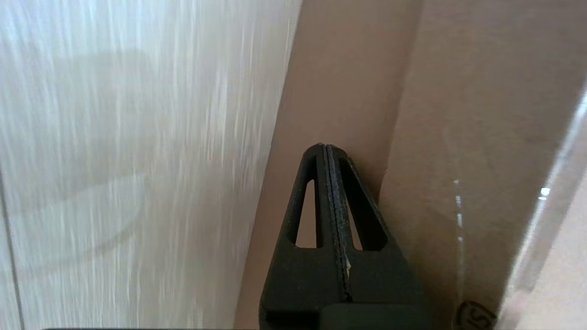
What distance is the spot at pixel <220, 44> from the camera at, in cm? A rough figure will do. around 16 centimeters
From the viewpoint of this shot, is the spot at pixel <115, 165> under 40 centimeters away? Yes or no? yes
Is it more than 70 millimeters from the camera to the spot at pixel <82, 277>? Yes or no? yes
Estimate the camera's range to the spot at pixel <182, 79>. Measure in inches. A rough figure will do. around 6 inches
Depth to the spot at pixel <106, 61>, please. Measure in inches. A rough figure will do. around 6 inches
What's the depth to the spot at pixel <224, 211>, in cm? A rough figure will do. around 21 centimeters
